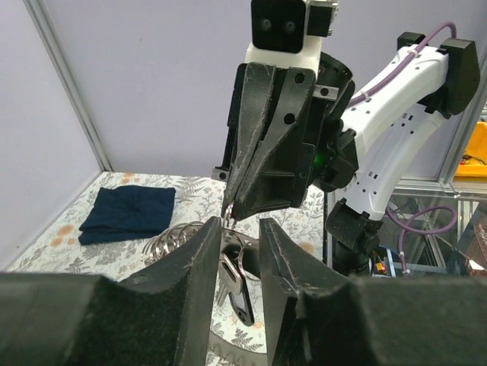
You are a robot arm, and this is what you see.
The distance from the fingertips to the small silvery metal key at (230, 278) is 1.2 inches.
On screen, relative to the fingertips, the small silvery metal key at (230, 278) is lower.
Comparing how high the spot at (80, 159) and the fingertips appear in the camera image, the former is higher.
